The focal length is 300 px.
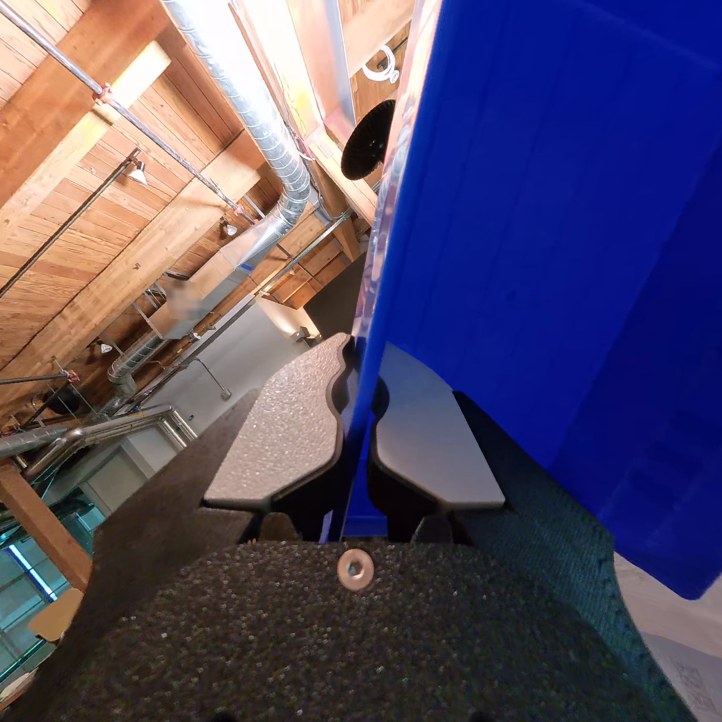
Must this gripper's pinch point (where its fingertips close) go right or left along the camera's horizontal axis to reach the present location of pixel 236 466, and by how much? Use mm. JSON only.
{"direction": "left", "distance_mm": 28}

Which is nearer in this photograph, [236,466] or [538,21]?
[236,466]

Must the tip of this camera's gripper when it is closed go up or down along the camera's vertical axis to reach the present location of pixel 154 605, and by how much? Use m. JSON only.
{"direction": "down", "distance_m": 0.045}

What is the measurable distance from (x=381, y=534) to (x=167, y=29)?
267.8cm

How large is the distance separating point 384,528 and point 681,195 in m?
0.267

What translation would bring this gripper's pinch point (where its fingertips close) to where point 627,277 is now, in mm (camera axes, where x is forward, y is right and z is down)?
(44, 166, -42)

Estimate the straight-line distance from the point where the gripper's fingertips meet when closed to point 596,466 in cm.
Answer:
20.0

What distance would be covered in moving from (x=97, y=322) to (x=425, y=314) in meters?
4.030

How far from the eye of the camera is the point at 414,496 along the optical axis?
0.216 ft

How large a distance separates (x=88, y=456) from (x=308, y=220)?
4.941 m

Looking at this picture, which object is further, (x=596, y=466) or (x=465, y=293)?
(x=596, y=466)

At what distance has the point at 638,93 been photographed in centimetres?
14.9

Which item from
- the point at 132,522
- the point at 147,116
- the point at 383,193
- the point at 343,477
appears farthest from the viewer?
the point at 147,116

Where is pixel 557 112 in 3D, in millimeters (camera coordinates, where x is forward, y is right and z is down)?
(148, 96, -122)

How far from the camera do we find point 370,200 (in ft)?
8.969

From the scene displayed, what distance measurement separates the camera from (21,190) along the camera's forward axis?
174.2cm

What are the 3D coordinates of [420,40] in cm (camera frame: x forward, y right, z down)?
(9.1, 1.8, -9.6)

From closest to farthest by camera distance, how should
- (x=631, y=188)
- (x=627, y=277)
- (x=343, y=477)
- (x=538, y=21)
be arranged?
1. (x=343, y=477)
2. (x=538, y=21)
3. (x=631, y=188)
4. (x=627, y=277)

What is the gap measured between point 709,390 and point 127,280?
3924 millimetres

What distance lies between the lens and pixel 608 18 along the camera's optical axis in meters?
0.137

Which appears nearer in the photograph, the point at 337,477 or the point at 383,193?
the point at 337,477

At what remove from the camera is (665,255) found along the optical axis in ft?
0.595

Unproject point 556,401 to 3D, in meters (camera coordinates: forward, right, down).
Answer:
(0.218, 0.141, 0.029)

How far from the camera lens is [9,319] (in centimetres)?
283.8

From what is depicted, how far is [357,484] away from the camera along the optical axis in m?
0.201

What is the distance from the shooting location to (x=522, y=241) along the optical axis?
0.171 meters

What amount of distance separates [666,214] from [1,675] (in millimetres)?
7344
